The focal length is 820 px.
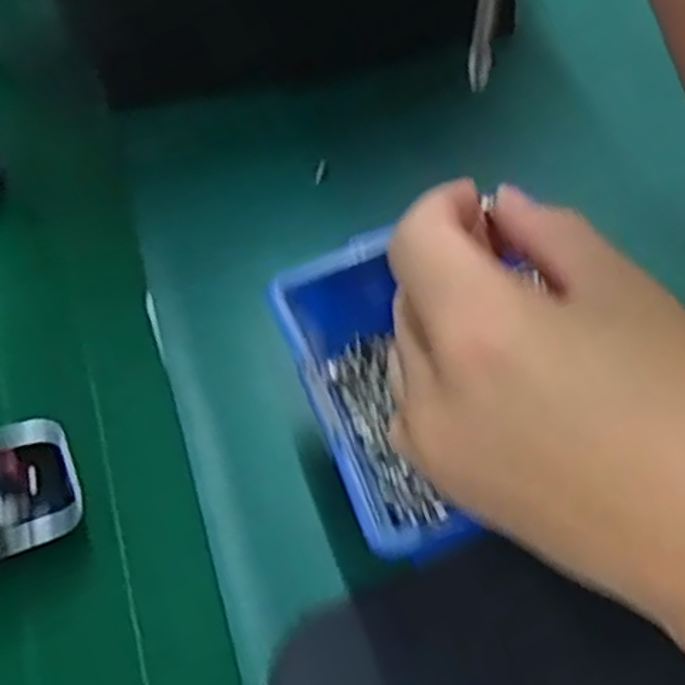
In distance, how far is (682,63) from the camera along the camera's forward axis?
0.772 feet

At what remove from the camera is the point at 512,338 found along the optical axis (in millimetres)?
183

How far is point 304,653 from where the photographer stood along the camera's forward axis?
28.7 cm

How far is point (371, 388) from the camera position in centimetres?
31.9

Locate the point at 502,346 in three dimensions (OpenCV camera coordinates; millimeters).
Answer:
(36, 1, 182)

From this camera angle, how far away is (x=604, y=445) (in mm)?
179

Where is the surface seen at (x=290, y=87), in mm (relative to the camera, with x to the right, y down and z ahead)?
(-25, -135, 439)

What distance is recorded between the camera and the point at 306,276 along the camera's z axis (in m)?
0.303

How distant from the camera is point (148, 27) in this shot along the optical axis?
0.389m

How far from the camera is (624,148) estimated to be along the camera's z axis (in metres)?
0.404

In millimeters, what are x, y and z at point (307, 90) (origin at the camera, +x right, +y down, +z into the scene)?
(-17, -135, 441)

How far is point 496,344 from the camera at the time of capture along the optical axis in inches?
7.16
